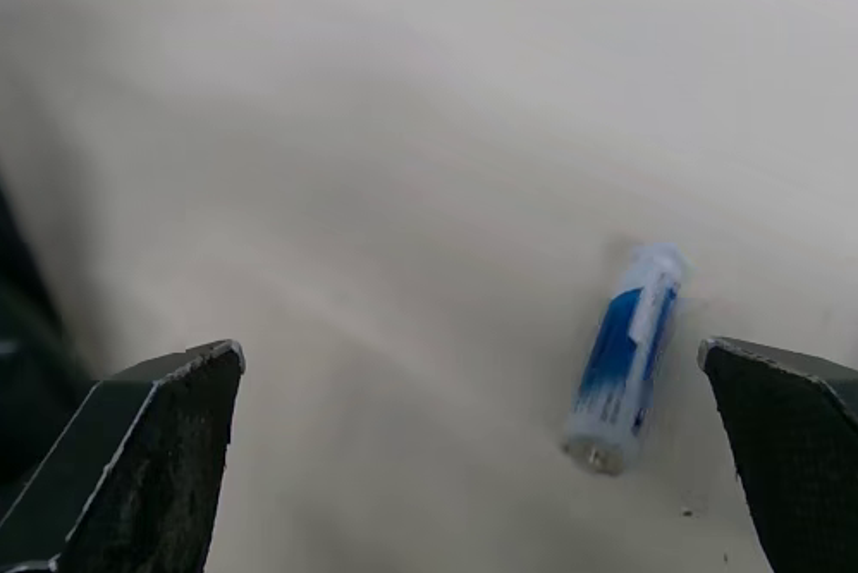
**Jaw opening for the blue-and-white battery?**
about 1.2cm

